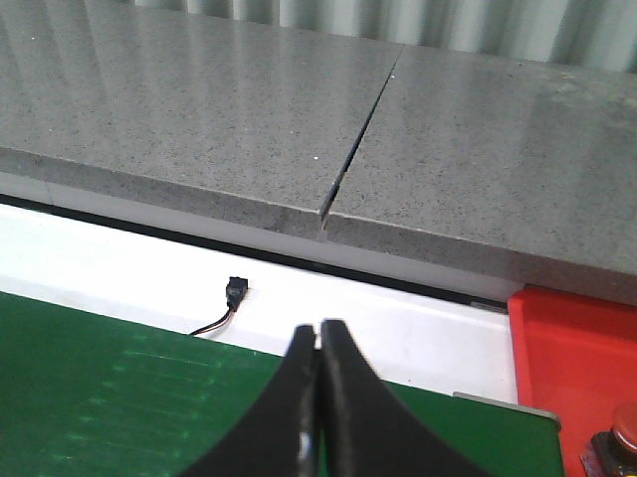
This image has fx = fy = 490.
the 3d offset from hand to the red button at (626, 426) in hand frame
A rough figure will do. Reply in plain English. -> 0.22 m to the right, 0.19 m down and 0.19 m forward to get there.
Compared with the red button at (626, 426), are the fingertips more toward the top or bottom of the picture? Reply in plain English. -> The fingertips are closer to the top edge than the red button at (626, 426).
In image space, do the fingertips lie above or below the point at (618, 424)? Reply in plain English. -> In the 2D image, the fingertips are above the point at (618, 424).
